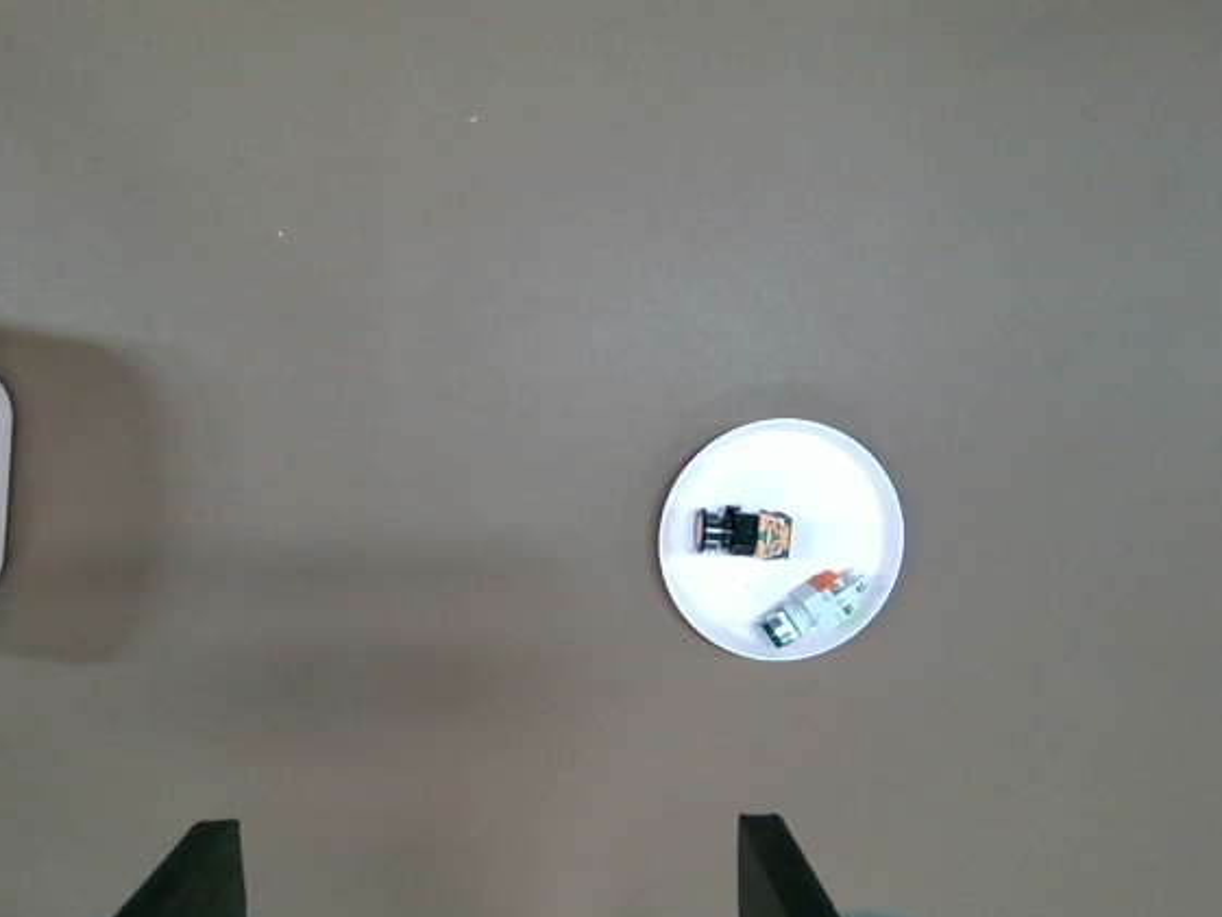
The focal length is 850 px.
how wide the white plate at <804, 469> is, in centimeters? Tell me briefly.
That'd be about 18.5 centimeters.
